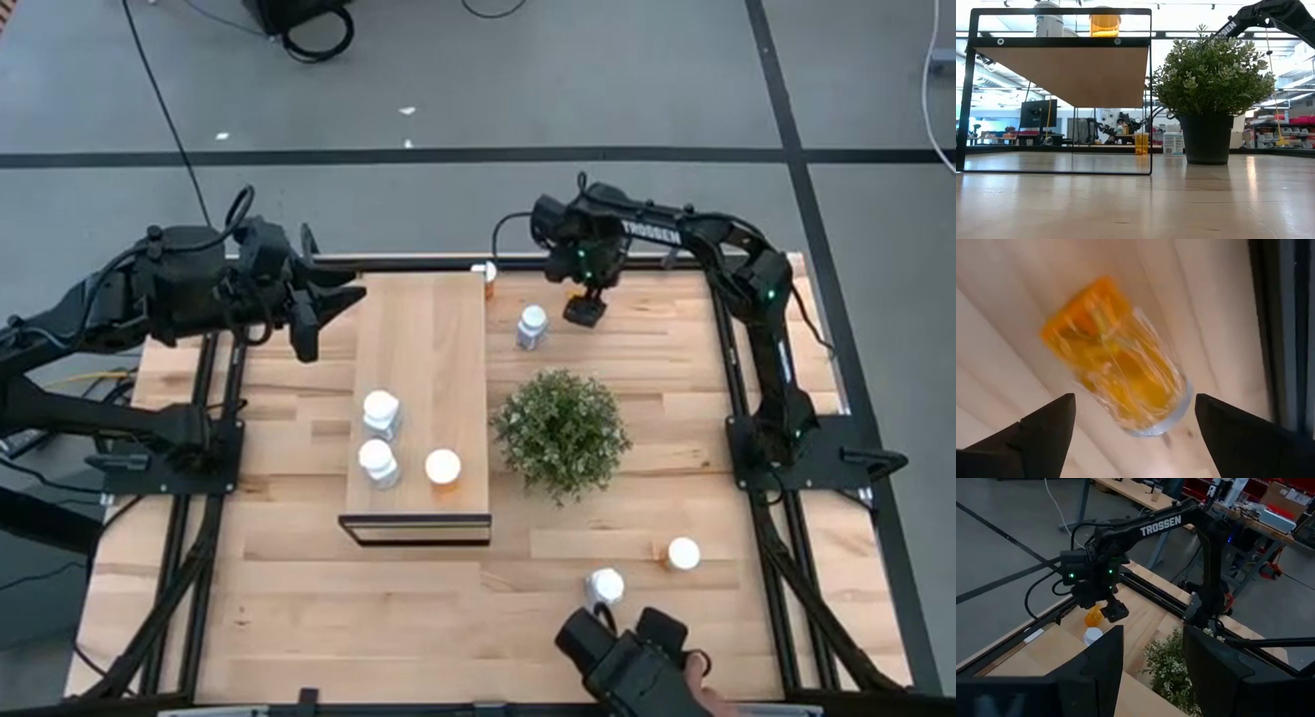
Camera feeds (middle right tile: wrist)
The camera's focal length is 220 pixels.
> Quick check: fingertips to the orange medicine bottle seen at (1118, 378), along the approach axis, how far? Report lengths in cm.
1.2 cm
